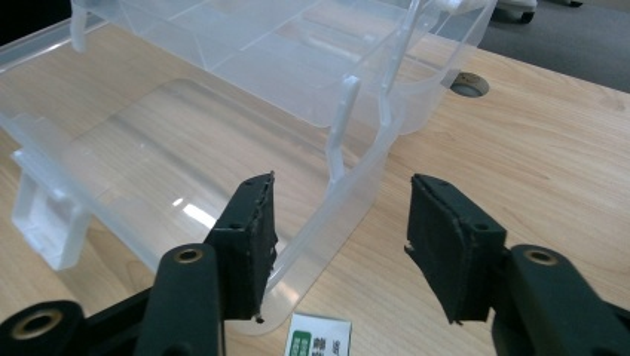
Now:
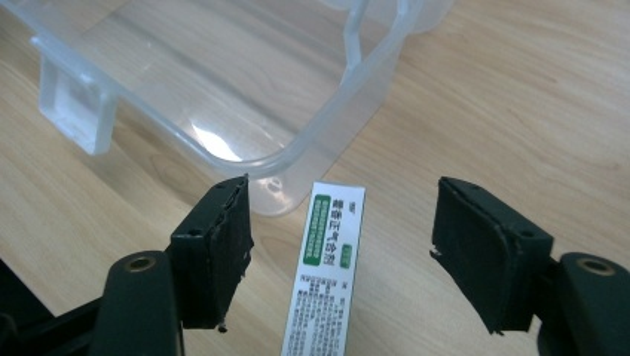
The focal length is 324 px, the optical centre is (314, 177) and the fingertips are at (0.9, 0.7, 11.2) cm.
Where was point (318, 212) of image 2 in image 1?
[297, 353]
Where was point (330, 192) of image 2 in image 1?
[311, 327]
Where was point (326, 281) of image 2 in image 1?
out of view
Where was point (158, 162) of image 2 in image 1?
[134, 269]
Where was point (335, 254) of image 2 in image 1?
out of view
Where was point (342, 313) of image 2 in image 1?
out of view
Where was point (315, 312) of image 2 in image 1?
out of view
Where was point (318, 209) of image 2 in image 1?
[296, 350]
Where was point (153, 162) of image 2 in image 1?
[129, 270]
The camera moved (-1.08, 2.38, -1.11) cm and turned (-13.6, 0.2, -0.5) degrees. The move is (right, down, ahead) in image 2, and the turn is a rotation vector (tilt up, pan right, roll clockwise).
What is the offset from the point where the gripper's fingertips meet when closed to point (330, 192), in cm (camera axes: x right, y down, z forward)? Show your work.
Match in image 1: (311, 327)
Lens distortion: small
With the camera's turn undone = (311, 327) rotated by (13.6, -0.2, 0.5) degrees = (309, 241)
Shift in y = 241 - 192 = 49 px
Pixels from centre = 241 - 177 = 64 px
Depth = (focal length * move down - pixels from centre * move ahead) / shift = (324 * 2.38 - 64 * (-1.11)) / 49 = (771.12 - (-71.04)) / 49 = 842.16 / 49 = 17.2 cm
Right of the camera = (x - centre x) * depth / focal length = (330 - 314) * 17.2 / 324 = 0.8 cm
Down from the camera = (y - centre y) * depth / focal length = (192 - 177) * 17.2 / 324 = 0.8 cm
From the fingertips = (right, down, depth) - fingertips = (0.8, 0.8, 17.2) - (0.9, 0.7, 11.2) = (-0.1, 0.1, 6.0) cm
Would closing now pinch that exact spot? no
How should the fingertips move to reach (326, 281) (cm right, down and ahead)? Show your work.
Match in image 1: out of view, so can't triangulate
Depth: about 14.7 cm
Right of the camera = (x - centre x) * depth / focal length = (326 - 314) * 14.7 / 324 = 0.5 cm
Down from the camera = (y - centre y) * depth / focal length = (281 - 177) * 14.7 / 324 = 4.7 cm
From the fingertips = (right, down, depth) - fingertips = (0.5, 4.7, 14.7) - (0.9, 0.7, 11.2) = (-0.4, 4.0, 3.5) cm
Would closing now pinch that exact spot? no
